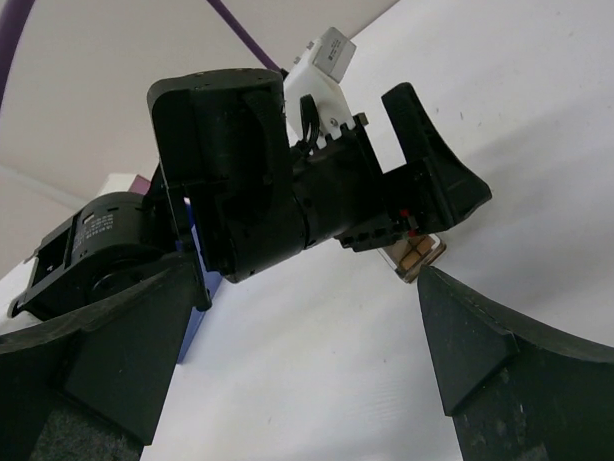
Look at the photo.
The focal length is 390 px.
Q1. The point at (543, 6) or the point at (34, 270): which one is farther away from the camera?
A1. point at (543, 6)

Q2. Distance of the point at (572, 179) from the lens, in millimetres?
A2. 302

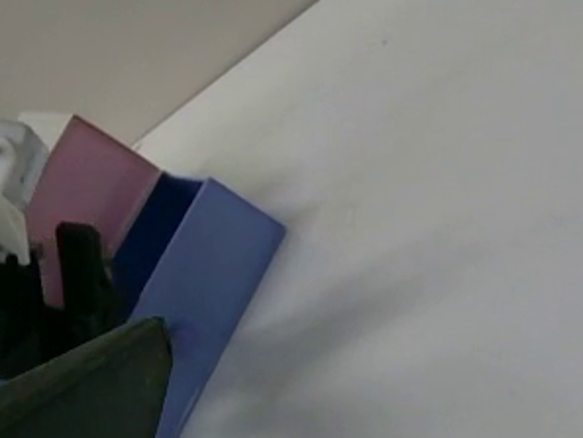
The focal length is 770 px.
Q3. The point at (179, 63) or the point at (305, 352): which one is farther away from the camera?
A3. point at (179, 63)

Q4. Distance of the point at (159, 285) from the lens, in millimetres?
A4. 563

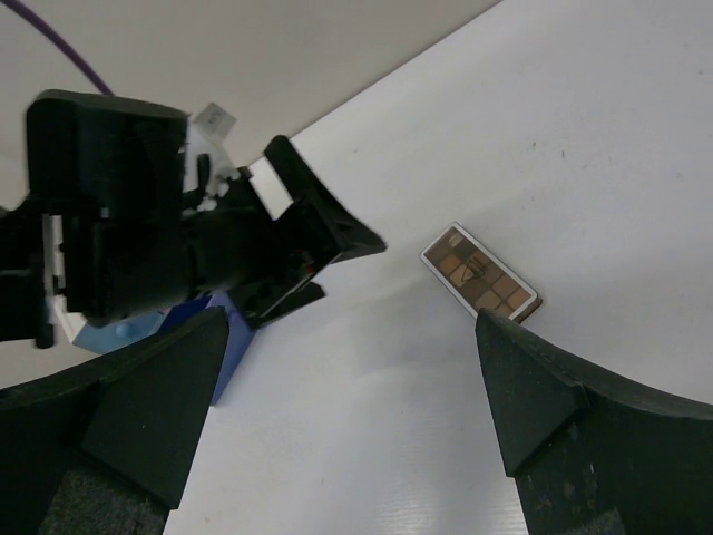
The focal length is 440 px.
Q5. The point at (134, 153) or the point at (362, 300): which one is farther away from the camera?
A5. point at (362, 300)

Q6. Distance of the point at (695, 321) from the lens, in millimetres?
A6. 281

